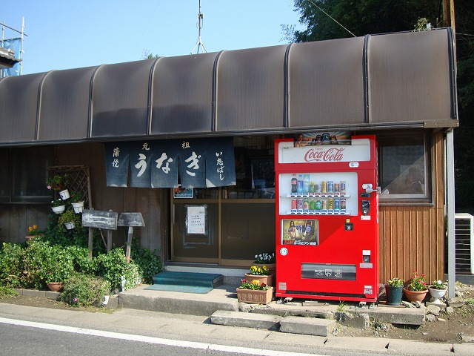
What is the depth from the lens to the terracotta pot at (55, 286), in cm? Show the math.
Edge pixels: (47, 285), (62, 285)
Actual span across the view ≈ 33.6 cm
Apparent span = 62 − 47 = 15 px
Focal length ≈ 430 px
Depth = focal length × actual span / apparent span = 430 × 33.6 / 15 = 963.2 cm
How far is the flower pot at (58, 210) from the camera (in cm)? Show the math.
Edge pixels: (51, 210), (65, 207)
Actual span across the view ≈ 33.9 cm
Apparent span = √((65 − 51)² + (210 − 207)²) = 14 px
Depth = focal length × actual span / apparent span = 430 × 33.9 / 14 = 1041.2 cm
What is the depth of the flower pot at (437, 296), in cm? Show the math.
Edge pixels: (428, 290), (446, 290)
Actual span across the view ≈ 30.7 cm
Apparent span = 446 − 428 = 18 px
Depth = focal length × actual span / apparent span = 430 × 30.7 / 18 = 733.4 cm
